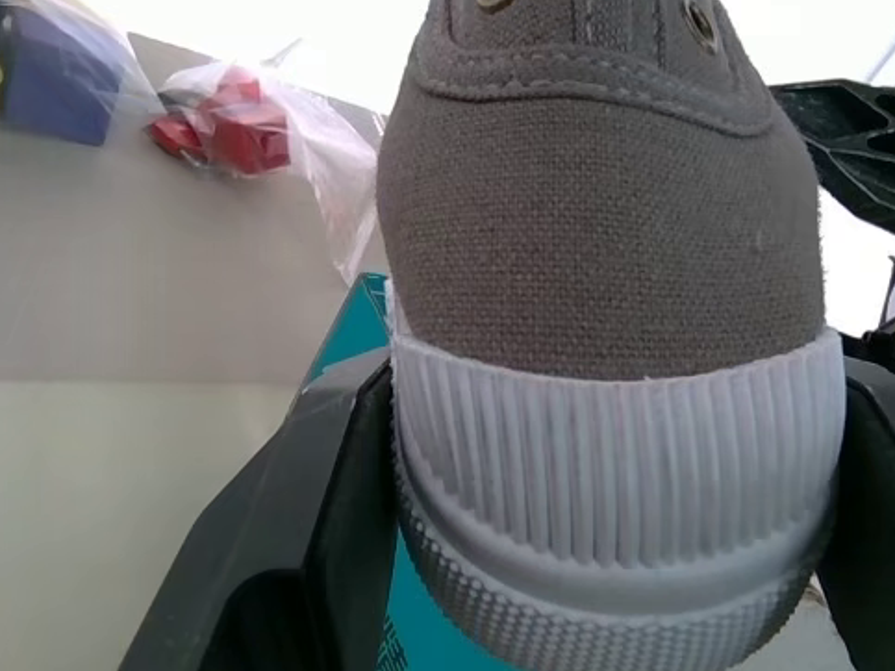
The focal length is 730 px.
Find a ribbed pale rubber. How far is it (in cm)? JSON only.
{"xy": [621, 534], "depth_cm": 6.6}
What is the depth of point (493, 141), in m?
0.07
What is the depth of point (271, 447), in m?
0.07
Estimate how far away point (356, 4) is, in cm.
79.4
